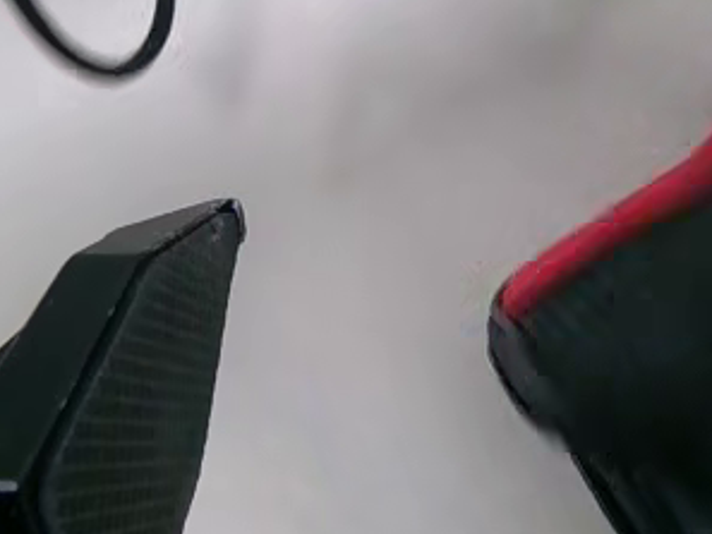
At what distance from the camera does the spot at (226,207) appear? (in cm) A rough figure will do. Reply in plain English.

11 cm or so.

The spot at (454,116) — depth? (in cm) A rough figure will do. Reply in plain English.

28 cm from the camera.

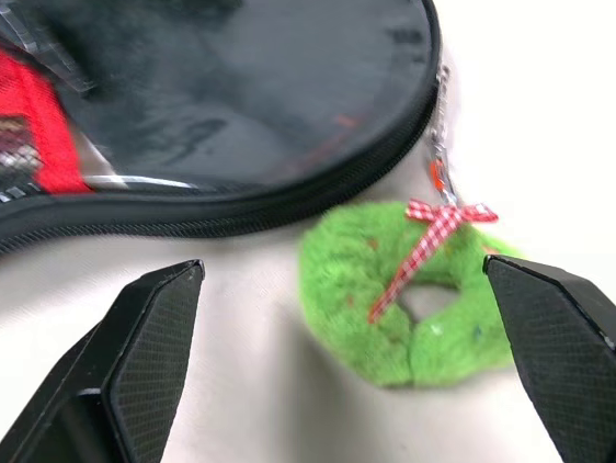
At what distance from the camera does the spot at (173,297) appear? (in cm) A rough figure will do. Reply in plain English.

8 cm or so.

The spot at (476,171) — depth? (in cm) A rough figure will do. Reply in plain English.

17 cm from the camera.

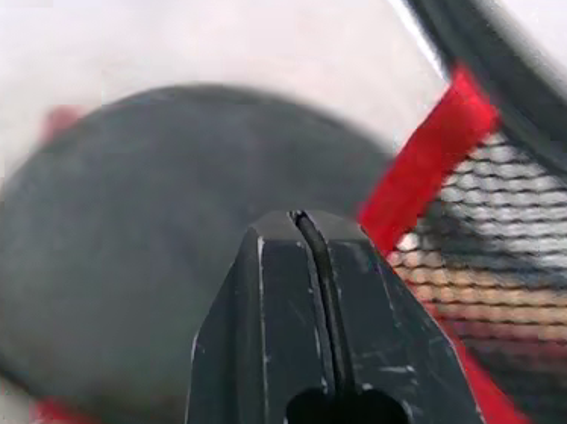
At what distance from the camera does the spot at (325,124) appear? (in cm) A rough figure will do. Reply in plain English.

30 cm or so.

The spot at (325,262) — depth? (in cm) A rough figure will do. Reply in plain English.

8 cm from the camera.

